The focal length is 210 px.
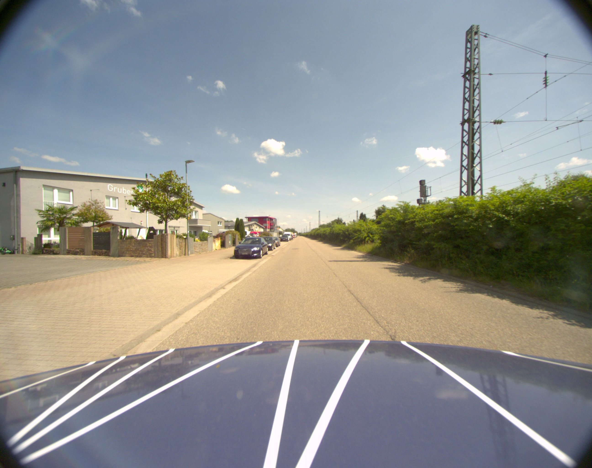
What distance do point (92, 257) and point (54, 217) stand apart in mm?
4281

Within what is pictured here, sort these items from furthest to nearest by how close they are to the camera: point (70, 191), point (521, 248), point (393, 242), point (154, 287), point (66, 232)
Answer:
point (70, 191), point (66, 232), point (393, 242), point (154, 287), point (521, 248)

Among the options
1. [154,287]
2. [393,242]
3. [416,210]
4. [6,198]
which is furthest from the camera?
[6,198]

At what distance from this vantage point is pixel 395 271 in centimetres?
869

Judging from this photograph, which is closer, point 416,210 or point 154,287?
point 154,287

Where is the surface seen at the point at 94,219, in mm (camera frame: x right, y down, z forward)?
(-14297, -1187, 14649)

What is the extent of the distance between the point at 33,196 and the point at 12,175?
1790 millimetres

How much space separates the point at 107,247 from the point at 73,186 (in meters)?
9.18

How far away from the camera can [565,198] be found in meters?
4.54

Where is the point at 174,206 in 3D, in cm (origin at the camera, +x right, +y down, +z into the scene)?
(-765, -184, 1296)

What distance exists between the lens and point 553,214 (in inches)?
181

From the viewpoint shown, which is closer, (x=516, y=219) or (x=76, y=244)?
(x=516, y=219)

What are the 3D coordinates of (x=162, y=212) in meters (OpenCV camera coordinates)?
(-8.43, -1.48, 13.01)

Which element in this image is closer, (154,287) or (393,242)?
(154,287)

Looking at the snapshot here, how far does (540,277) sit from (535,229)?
1.16 m

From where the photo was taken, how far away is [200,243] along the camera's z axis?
16559 millimetres

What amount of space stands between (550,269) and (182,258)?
16294 mm

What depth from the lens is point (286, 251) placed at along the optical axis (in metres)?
21.3

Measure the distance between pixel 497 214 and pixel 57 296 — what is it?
12.4 metres

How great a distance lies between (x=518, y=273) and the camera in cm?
536

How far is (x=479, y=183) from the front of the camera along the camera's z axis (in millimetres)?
9740

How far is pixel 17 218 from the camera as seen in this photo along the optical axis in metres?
14.7

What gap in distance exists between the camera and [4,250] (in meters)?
14.6
